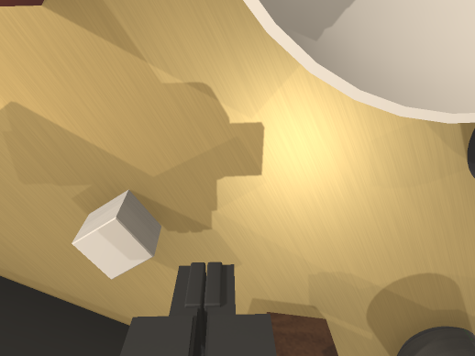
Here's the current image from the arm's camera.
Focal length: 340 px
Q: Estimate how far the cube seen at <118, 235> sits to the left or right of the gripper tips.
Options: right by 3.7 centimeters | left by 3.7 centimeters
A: left by 3.7 centimeters
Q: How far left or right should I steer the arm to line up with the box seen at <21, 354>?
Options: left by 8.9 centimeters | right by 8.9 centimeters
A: left by 8.9 centimeters
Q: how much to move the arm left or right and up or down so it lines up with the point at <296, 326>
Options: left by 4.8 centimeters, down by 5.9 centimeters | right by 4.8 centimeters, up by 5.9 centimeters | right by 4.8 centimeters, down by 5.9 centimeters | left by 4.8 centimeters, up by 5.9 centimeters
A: right by 4.8 centimeters, down by 5.9 centimeters
